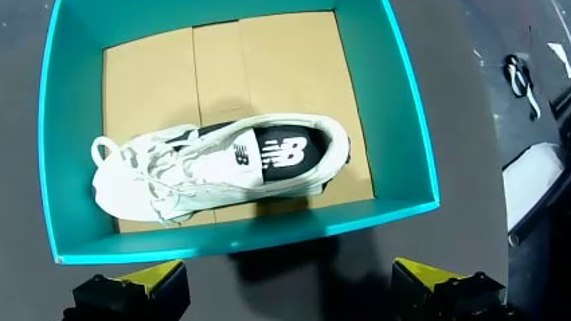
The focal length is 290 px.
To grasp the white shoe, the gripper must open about 7.6 centimeters.
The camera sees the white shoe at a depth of 26.1 centimeters.
